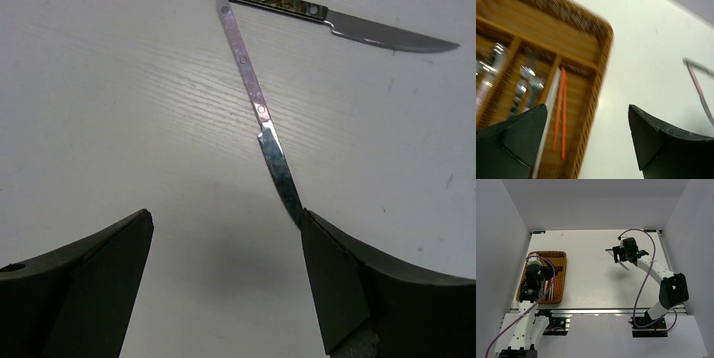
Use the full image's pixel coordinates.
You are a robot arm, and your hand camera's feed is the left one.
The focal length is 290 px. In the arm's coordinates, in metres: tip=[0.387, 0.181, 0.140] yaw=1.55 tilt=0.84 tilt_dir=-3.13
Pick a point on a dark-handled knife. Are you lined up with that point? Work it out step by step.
Dark-handled knife: at (349, 24)
Going straight down, the gripper lands at: (236, 195)
Gap right in the picture ~ 0.100 m
Gap up in the picture ~ 0.152 m
Picture right, in the arm's axes = (cos(yaw), sin(yaw)) = (cos(1.55), sin(1.55)) = (0.021, 1.000)
Picture up, in the arm's axes = (-sin(yaw), cos(yaw)) = (-1.000, 0.021)
Move = gap right * picture right + gap up * picture up = 0.100 * (0.021, 1.000) + 0.152 * (-1.000, 0.021) = (-0.150, 0.103) m
Goal = tip + move = (0.387, 0.181) + (-0.150, 0.103) = (0.237, 0.284) m
Distance to move = sqrt((-0.150)**2 + 0.103**2) = 0.182 m
Lined up (within 0.02 m)? 0.182 >= 0.02, so no
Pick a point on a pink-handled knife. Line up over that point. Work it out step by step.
Pink-handled knife: at (249, 75)
Going straight down, the gripper lands at: (236, 195)
Gap right in the picture ~ 0.012 m
Gap up in the picture ~ 0.107 m
Picture right, in the arm's axes = (cos(yaw), sin(yaw)) = (cos(1.55), sin(1.55)) = (0.021, 1.000)
Picture up, in the arm's axes = (-sin(yaw), cos(yaw)) = (-1.000, 0.021)
Move = gap right * picture right + gap up * picture up = 0.012 * (0.021, 1.000) + 0.107 * (-1.000, 0.021) = (-0.107, 0.014) m
Goal = tip + move = (0.387, 0.181) + (-0.107, 0.014) = (0.280, 0.195) m
Distance to move = sqrt((-0.107)**2 + 0.014**2) = 0.108 m
Lined up to begin with (within 0.02 m)? 0.108 >= 0.02, so no
